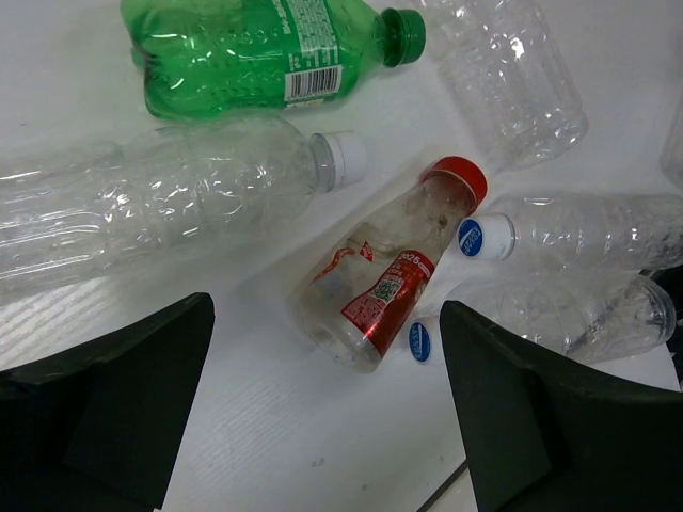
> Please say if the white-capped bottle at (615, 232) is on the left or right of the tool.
right
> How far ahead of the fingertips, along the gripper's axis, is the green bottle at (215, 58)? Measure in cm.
approximately 10.9 cm
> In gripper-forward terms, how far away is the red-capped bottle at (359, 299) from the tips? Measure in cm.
approximately 3.8 cm
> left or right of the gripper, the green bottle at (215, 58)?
left
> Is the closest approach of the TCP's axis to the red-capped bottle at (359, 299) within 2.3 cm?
no
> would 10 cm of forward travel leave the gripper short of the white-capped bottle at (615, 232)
yes
